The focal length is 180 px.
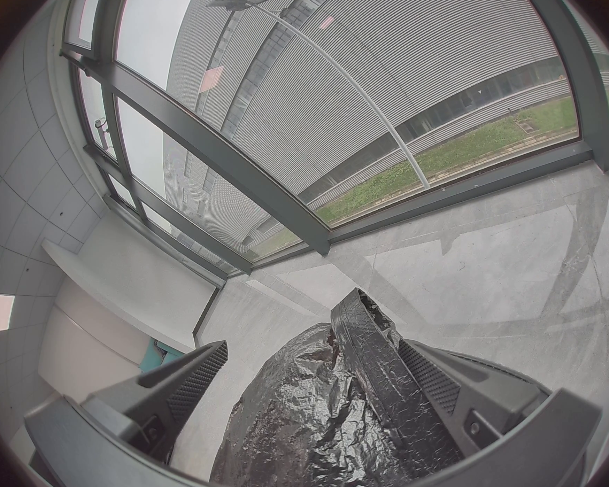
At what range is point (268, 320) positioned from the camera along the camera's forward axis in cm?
126.0

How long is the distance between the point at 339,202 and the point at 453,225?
0.559 m

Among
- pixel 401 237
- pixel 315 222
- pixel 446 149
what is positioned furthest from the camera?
pixel 315 222

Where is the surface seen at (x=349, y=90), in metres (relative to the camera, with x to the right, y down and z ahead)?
(0.155, -0.551, 0.525)

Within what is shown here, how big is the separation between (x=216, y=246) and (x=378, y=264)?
1811mm

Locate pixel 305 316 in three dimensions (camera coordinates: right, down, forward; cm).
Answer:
(0.2, 40.8, 97.2)

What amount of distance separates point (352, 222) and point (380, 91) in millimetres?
679

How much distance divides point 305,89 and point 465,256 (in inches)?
32.84

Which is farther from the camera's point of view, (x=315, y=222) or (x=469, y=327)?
(x=315, y=222)

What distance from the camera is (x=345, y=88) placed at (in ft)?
1.712

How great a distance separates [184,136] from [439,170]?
1191 millimetres

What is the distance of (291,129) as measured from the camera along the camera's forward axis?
0.710 meters

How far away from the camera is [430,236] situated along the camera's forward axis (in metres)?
0.653

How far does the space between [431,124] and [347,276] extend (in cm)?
77.2

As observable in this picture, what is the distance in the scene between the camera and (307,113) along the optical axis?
0.635 meters

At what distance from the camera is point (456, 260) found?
50.2cm

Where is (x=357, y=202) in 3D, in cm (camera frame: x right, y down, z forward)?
(27.5, -21.3, 90.2)

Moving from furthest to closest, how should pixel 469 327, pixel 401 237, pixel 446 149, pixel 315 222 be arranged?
pixel 315 222, pixel 401 237, pixel 446 149, pixel 469 327

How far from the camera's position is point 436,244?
60.7 cm

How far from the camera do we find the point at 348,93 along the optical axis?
0.535 metres

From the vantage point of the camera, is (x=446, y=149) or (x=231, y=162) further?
(x=231, y=162)

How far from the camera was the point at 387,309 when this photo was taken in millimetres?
614

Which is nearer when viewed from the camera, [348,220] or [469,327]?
[469,327]
